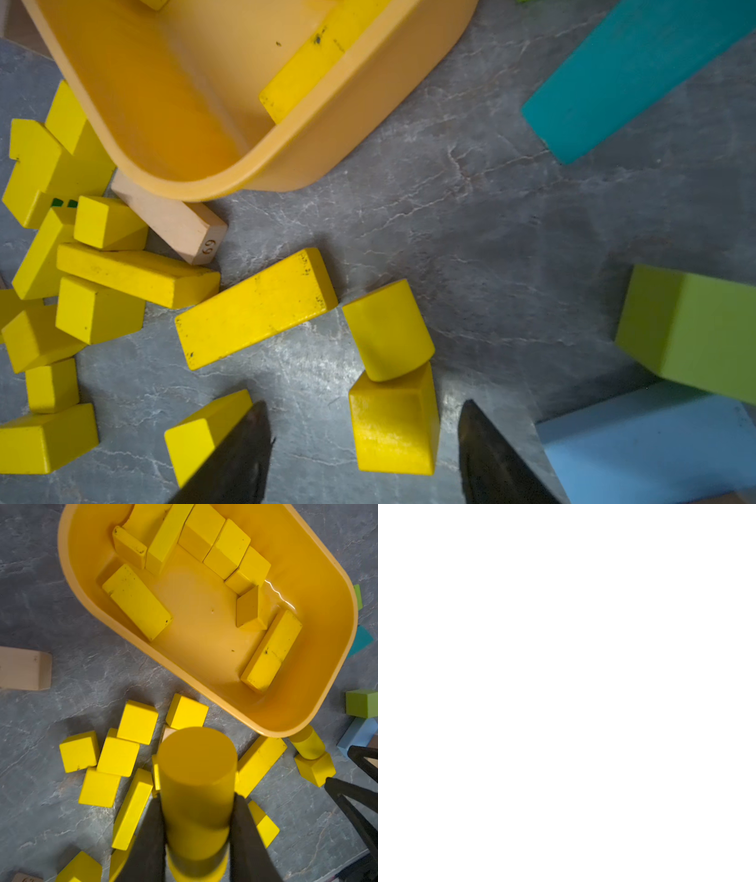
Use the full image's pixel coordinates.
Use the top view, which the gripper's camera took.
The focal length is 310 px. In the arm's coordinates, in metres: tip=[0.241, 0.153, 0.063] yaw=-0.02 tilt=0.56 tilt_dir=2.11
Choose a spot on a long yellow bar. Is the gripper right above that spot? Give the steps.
Long yellow bar: pixel (255, 306)
Going straight down, the gripper lands at: (381, 389)
Offset right in the picture ≈ -0.067 m
Offset up in the picture ≈ 0.023 m
Picture right, in the arm's axes = (cos(yaw), sin(yaw)) = (cos(-0.02), sin(-0.02)) = (1.000, -0.020)
Picture up, in the arm's axes = (-sin(yaw), cos(yaw)) = (0.020, 1.000)
Move = offset right · picture right + offset up · picture up = -0.067 · (1.000, -0.020) + 0.023 · (0.020, 1.000) = (-0.067, 0.024) m
New position = tip + move = (0.241, 0.153) + (-0.067, 0.024) = (0.174, 0.177) m
Distance to move = √((-0.067)² + 0.024²) = 0.071 m
Lined up (within 0.02 m)? 0.071 ≥ 0.02, so no
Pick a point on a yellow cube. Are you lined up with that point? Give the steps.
Yellow cube: pixel (393, 425)
Going straight down, the gripper lands at: (381, 389)
Offset right in the picture ≈ 0.005 m
Offset up in the picture ≈ -0.013 m
Picture right, in the arm's axes = (cos(yaw), sin(yaw)) = (cos(-0.02), sin(-0.02)) = (1.000, -0.020)
Picture up, in the arm's axes = (-sin(yaw), cos(yaw)) = (0.020, 1.000)
Move = offset right · picture right + offset up · picture up = 0.005 · (1.000, -0.020) + (-0.013) · (0.020, 1.000) = (0.005, -0.013) m
New position = tip + move = (0.241, 0.153) + (0.005, -0.013) = (0.246, 0.140) m
Distance to move = √(0.005² + (-0.013)²) = 0.014 m
Lined up (within 0.02 m)? 0.014 < 0.02, so yes
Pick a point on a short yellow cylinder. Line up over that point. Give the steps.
Short yellow cylinder: pixel (387, 332)
Going straight down, the gripper lands at: (381, 389)
Offset right in the picture ≈ 0.003 m
Offset up in the picture ≈ 0.020 m
Picture right, in the arm's axes = (cos(yaw), sin(yaw)) = (cos(-0.02), sin(-0.02)) = (1.000, -0.020)
Picture up, in the arm's axes = (-sin(yaw), cos(yaw)) = (0.020, 1.000)
Move = offset right · picture right + offset up · picture up = 0.003 · (1.000, -0.020) + 0.020 · (0.020, 1.000) = (0.003, 0.020) m
New position = tip + move = (0.241, 0.153) + (0.003, 0.020) = (0.244, 0.173) m
Distance to move = √(0.003² + 0.020²) = 0.02022 m
Lined up to begin with (within 0.02 m)? 0.02022 ≥ 0.02, so no
